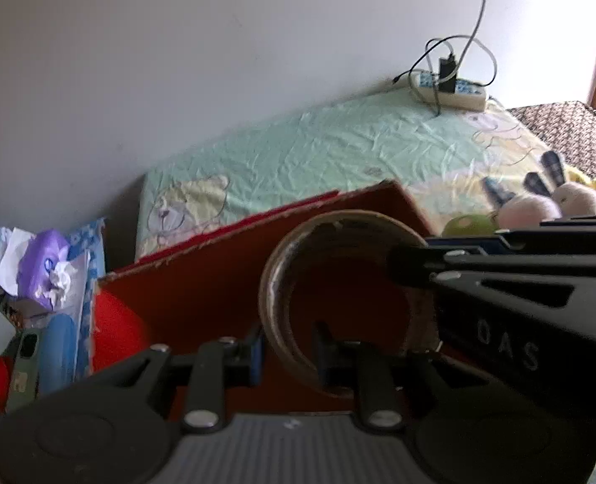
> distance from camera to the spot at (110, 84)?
approximately 17.6 in
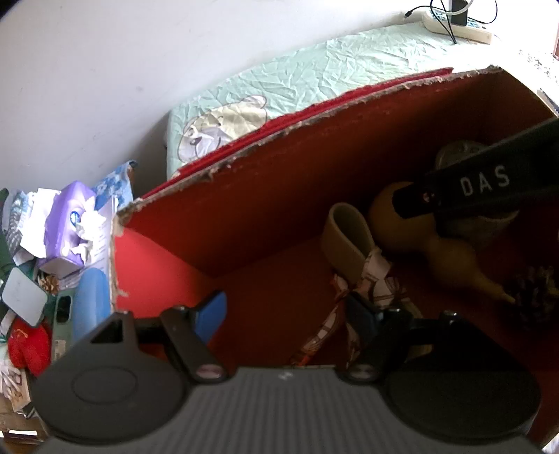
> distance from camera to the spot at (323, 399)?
approximately 2.0 in
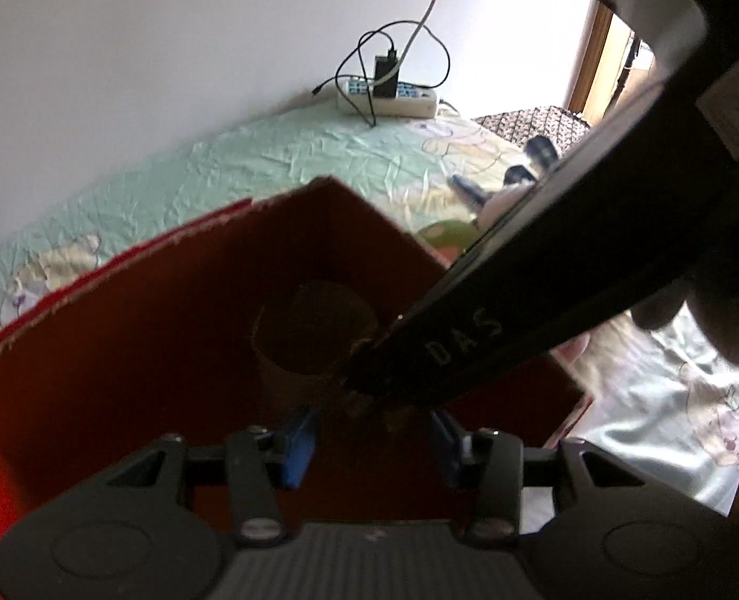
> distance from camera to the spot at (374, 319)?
approximately 9.8 in
